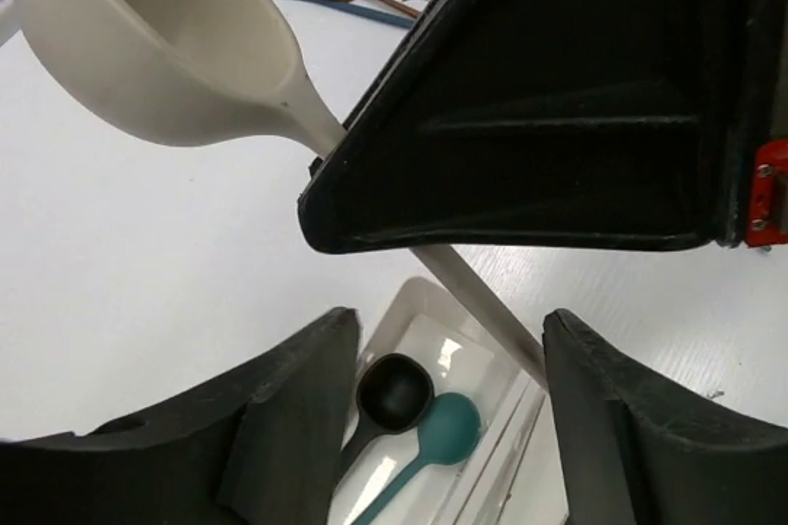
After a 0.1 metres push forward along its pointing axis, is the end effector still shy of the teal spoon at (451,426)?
Nope.
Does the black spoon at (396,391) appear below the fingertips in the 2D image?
Yep.
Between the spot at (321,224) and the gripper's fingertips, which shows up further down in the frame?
The gripper's fingertips.
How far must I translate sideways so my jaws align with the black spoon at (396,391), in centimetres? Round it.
4 to the left
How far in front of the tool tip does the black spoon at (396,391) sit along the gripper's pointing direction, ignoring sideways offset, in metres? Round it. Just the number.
0.08
